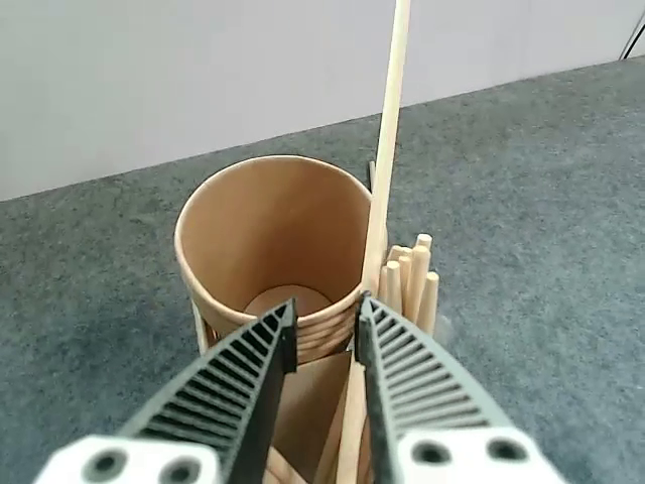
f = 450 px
A string stretched from the cup at (272, 232) to the surface at (421, 141) would measure thirty-three centimetres.
The surface at (448, 349) sits thirty-two centimetres from the camera.
The surface at (237, 432) has a depth from the camera of eight centimetres.
Straight-line distance, the surface at (3, 58) to the surface at (511, 247): forty-four centimetres.
Judging by eye, the cup at (272, 232) is twenty-one centimetres from the camera.
